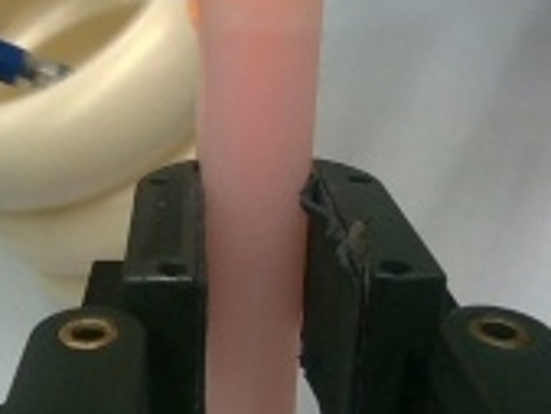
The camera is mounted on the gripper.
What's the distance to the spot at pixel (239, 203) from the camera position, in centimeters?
approximately 8.7 cm

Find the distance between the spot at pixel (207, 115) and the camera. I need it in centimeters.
approximately 8.7 cm

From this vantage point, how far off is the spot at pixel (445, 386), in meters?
approximately 0.070 m

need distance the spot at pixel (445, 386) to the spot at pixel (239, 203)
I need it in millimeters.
approximately 32 mm

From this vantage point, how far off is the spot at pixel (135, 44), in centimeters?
approximately 16.6 cm

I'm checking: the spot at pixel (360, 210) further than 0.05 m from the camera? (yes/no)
yes

